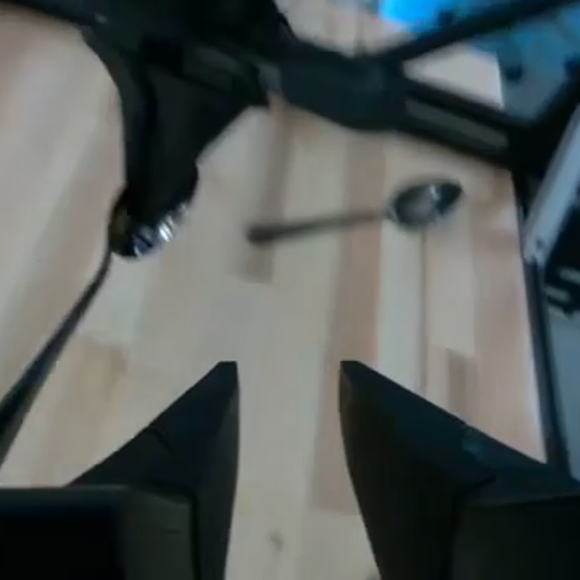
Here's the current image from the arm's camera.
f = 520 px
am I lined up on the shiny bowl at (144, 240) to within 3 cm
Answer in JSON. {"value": false}
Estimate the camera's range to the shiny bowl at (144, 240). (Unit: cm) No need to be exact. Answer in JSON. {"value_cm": 25}
